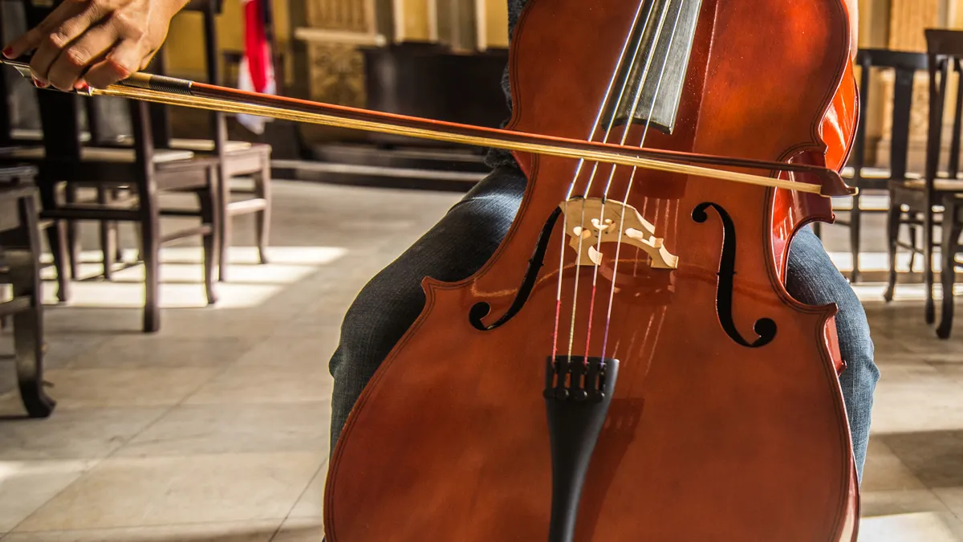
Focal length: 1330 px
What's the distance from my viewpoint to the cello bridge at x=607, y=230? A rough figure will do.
Seen from the camera, the cello bridge at x=607, y=230 lies at a depth of 101 centimeters.
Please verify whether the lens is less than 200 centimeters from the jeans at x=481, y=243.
Yes.
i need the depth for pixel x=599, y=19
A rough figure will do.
The depth of pixel x=599, y=19 is 115 centimeters.
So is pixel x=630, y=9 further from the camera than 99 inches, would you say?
No.
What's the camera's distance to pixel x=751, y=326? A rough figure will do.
The depth of pixel x=751, y=326 is 101 centimeters.
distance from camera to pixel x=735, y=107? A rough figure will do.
From where the picture was taken, pixel x=735, y=107 is about 109 centimeters away.
